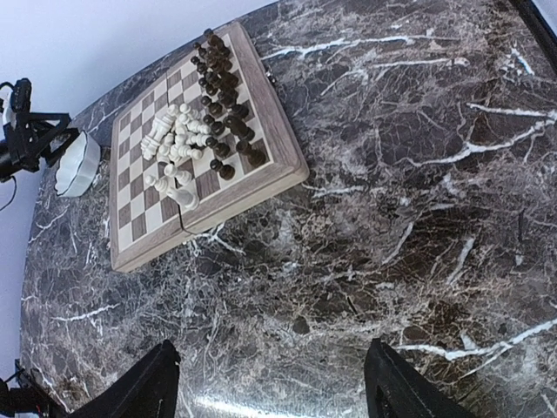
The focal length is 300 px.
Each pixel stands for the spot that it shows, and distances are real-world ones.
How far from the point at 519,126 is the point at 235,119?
0.27 metres

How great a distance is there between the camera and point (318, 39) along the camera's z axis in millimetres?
334

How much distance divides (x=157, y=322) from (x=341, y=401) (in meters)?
0.23

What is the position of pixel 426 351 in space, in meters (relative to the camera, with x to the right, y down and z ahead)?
(0.122, 0.111, 0.194)

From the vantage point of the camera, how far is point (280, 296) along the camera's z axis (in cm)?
26.6

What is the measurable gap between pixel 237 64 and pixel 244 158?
0.15m

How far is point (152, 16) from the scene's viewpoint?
17.73 inches

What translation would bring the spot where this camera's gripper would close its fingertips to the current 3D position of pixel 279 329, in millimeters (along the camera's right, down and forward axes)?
(8, 57, 164)

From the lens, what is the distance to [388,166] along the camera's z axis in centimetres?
25.2

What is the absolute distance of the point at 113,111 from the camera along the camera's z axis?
55.0cm

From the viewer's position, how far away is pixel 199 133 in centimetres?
32.5

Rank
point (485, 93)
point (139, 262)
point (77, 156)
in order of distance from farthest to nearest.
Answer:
1. point (77, 156)
2. point (139, 262)
3. point (485, 93)

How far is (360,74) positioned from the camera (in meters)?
0.29

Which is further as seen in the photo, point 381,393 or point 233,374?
point 233,374

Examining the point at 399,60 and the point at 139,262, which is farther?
the point at 139,262

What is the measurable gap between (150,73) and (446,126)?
0.53 meters

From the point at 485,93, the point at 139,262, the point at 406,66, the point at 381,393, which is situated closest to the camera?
the point at 381,393

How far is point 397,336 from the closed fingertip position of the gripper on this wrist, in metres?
0.16

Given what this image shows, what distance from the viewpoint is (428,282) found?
20.9 cm

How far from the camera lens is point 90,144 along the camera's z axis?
49.0cm

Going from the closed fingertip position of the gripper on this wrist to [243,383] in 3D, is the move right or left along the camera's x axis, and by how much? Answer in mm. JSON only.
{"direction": "left", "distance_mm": 27}

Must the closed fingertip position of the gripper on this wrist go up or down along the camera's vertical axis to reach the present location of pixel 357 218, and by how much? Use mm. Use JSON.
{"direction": "up", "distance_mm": 45}

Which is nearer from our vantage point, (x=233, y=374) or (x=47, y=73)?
(x=233, y=374)

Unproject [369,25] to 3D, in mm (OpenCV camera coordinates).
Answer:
(121, -225, 304)

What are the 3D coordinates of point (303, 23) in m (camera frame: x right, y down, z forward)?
(0.045, -0.257, 0.357)

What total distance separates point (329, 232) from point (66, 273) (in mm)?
507

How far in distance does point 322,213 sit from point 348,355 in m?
0.13
